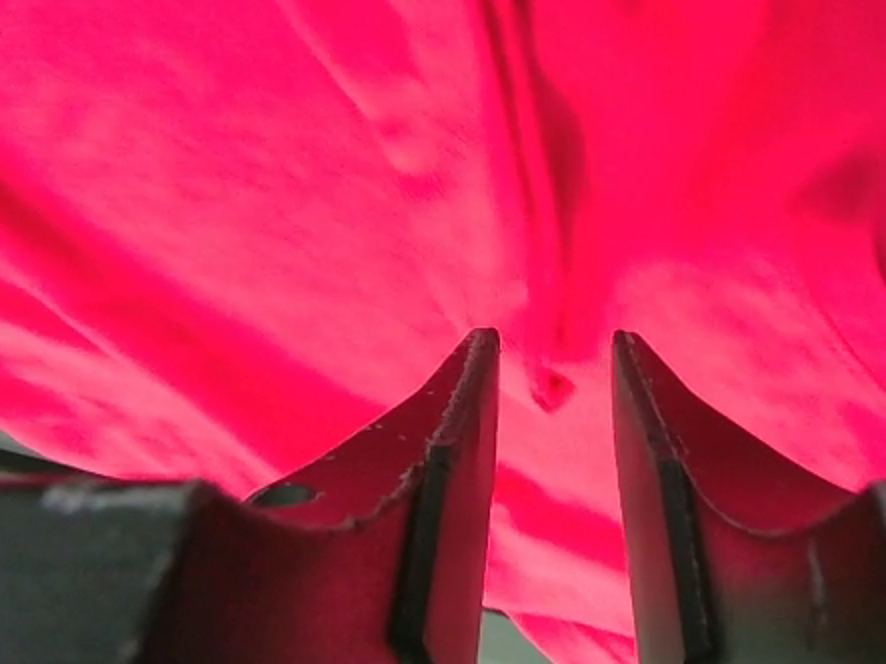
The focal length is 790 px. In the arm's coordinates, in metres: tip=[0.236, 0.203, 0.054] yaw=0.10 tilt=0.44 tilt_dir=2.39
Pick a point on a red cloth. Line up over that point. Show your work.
Red cloth: at (783, 69)
Going straight down, the gripper lands at: (607, 242)
Error right in the picture ≈ 0.034 m
Error up in the picture ≈ 0.044 m
Picture right, in the arm's axes = (cos(yaw), sin(yaw)) = (cos(0.10), sin(0.10)) = (0.995, 0.100)
Picture up, in the arm's axes = (-sin(yaw), cos(yaw)) = (-0.100, 0.995)
Move = error right · picture right + error up · picture up = 0.034 · (0.995, 0.100) + 0.044 · (-0.100, 0.995) = (0.029, 0.047) m
Goal = tip + move = (0.236, 0.203) + (0.029, 0.047) = (0.265, 0.250) m
Length of the move = √(0.029² + 0.047²) = 0.055 m
Lined up before the move (within 0.02 m)? 0.055 ≥ 0.02, so no
